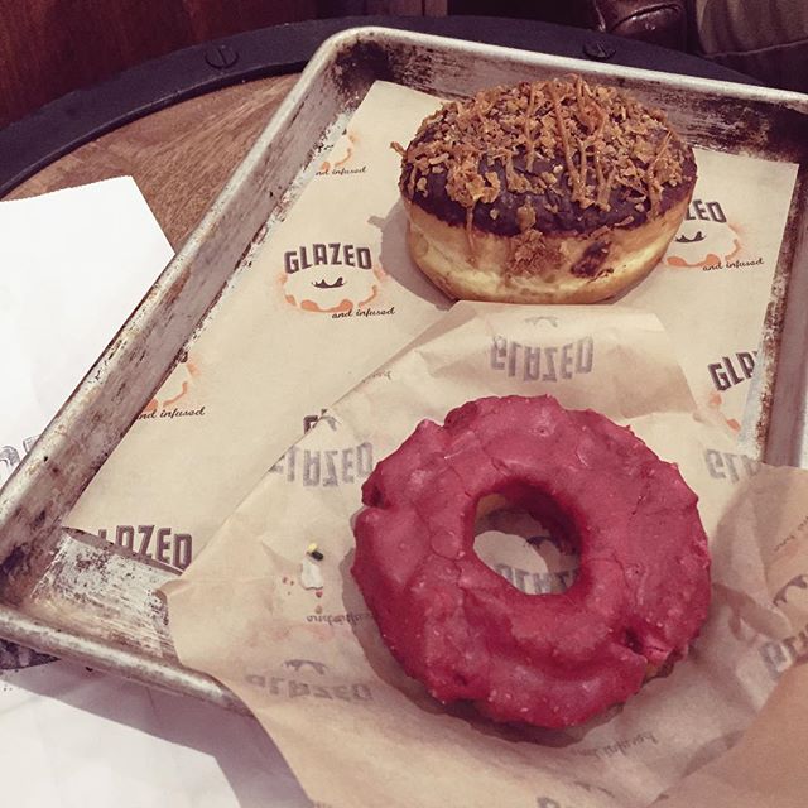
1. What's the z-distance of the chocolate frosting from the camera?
Depth: 395 mm.
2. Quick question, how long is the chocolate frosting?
Looks like 88 mm.
